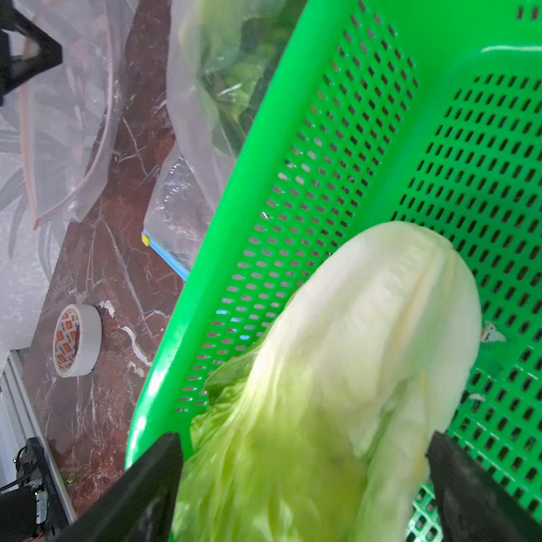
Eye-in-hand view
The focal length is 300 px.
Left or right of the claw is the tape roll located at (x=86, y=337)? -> Left, as far as I can tell.
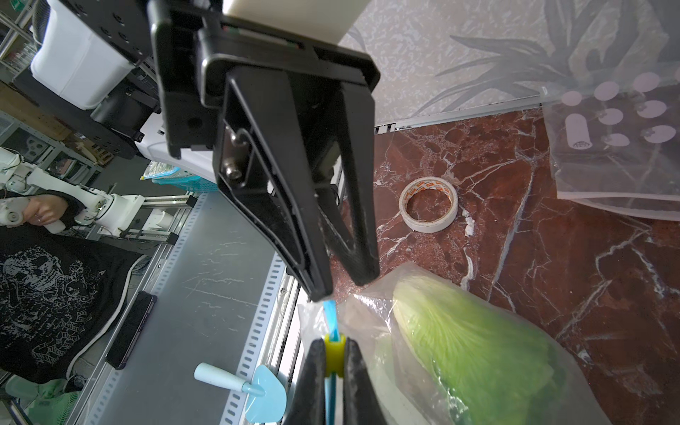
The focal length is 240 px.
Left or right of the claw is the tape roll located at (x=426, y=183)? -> Right, as far as I can tell.
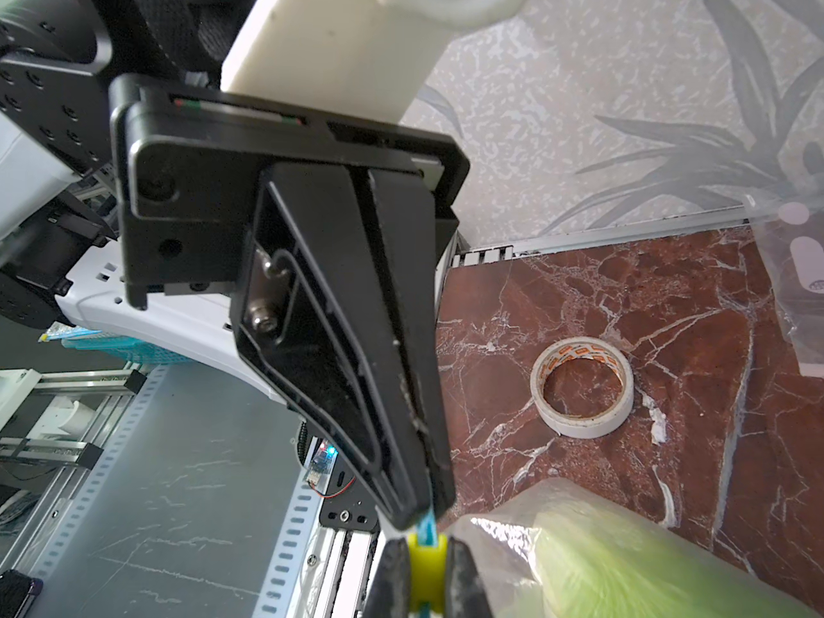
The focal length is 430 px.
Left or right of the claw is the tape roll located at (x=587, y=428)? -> Right, as far as I can tell.
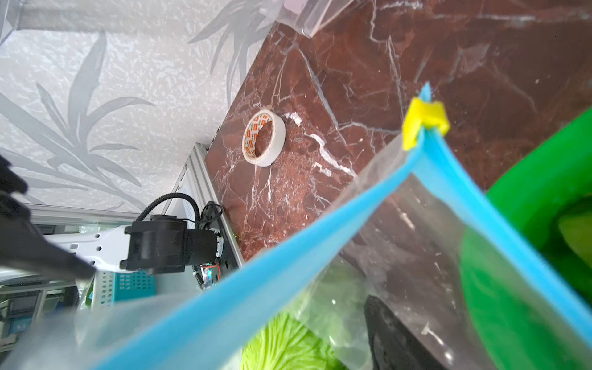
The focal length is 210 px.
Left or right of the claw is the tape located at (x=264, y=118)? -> Left, as far as I can tell.
